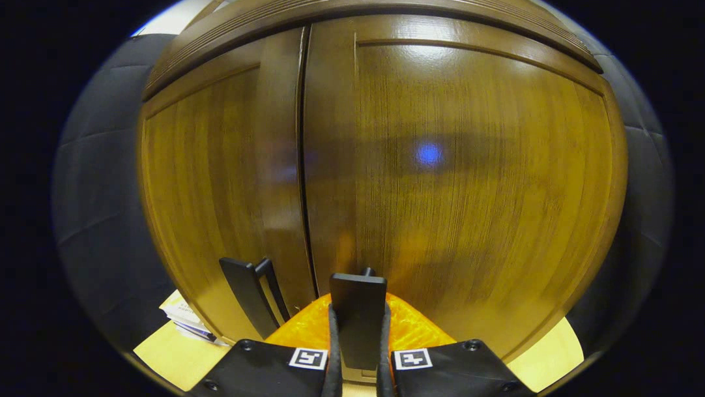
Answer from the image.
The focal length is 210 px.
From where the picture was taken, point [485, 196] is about 120 mm away.
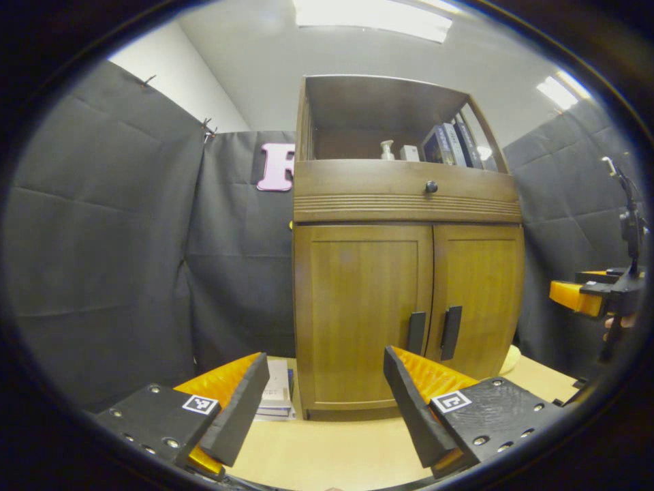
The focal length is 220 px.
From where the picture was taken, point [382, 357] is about 415 mm away.
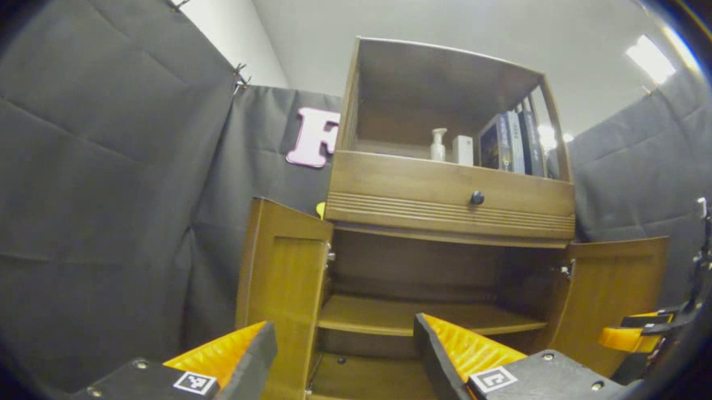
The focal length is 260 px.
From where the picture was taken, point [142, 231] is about 624 mm away.
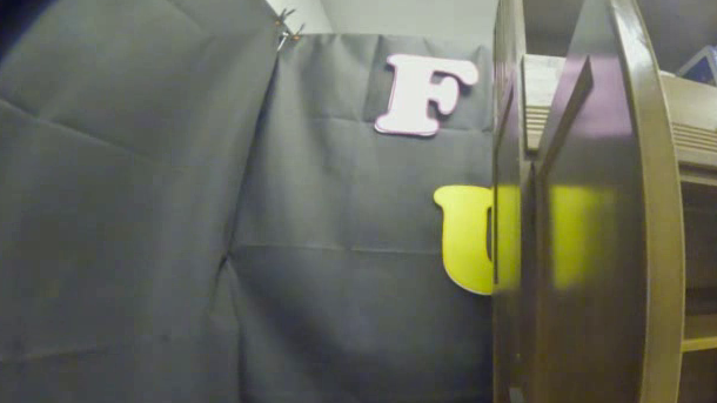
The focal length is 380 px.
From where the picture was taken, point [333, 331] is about 813 mm away.
